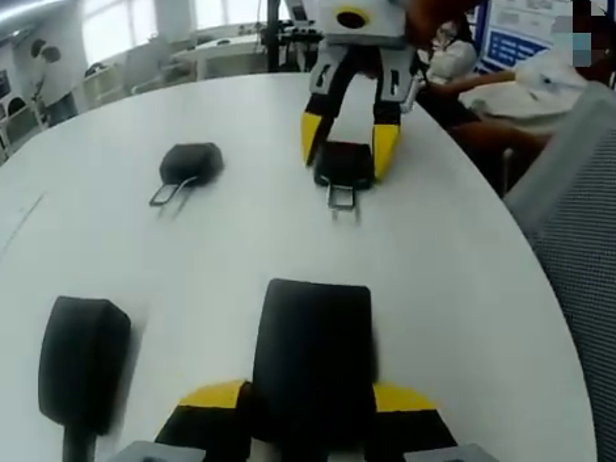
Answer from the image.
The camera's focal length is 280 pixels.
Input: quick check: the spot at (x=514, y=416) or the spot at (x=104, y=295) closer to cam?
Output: In the depth comparison of the spot at (x=514, y=416) and the spot at (x=104, y=295), the closer one is the spot at (x=514, y=416).
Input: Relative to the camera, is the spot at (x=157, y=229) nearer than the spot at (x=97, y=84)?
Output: yes
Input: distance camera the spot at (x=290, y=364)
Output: The distance between the lens and the spot at (x=290, y=364) is 96 millimetres.
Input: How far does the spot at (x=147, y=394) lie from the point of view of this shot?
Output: The z-distance from the camera to the spot at (x=147, y=394) is 109 millimetres.
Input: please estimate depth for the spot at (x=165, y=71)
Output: In this image, the depth of the spot at (x=165, y=71) is roughly 1958 millimetres.
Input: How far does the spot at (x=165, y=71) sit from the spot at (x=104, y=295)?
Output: The 3D distance between the spot at (x=104, y=295) and the spot at (x=165, y=71) comes to 2597 millimetres.
